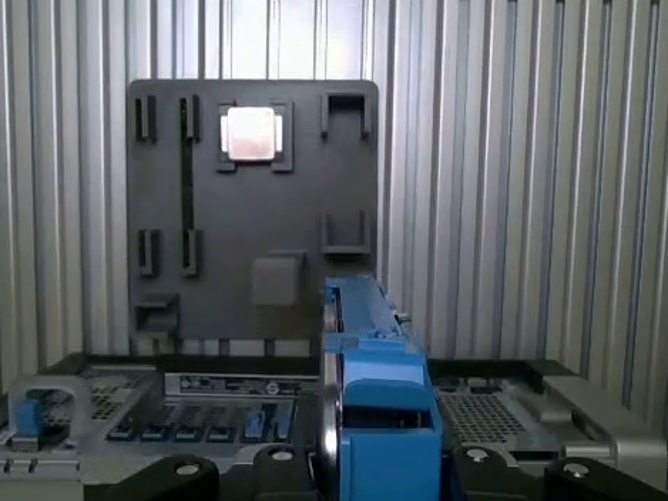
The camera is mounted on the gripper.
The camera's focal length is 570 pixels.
the spot at 412,306 depth from viewpoint ... 19.2 inches
farther from viewpoint the blue bracket located at 381,402 vs the spot at 326,141 ... the spot at 326,141
estimated 3D distance, the spot at 343,262 to the blue bracket located at 381,402 ... 13.9 inches
which nearer the spot at 492,471 or the spot at 465,238 ... the spot at 492,471
